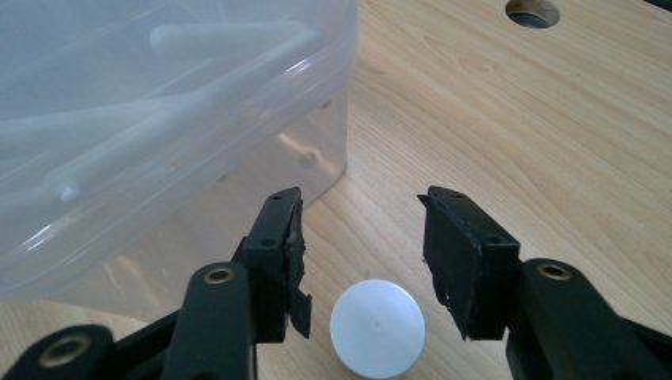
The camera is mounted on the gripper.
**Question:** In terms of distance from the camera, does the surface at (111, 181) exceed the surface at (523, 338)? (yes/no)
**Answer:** Yes

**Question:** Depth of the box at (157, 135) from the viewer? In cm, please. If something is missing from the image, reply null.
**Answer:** 11.5 cm

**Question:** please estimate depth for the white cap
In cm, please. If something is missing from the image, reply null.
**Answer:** 14.4 cm

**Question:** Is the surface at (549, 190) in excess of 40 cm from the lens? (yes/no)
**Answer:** No

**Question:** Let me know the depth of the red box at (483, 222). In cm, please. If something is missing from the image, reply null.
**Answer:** null

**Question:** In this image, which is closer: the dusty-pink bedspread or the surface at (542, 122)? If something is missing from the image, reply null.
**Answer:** null

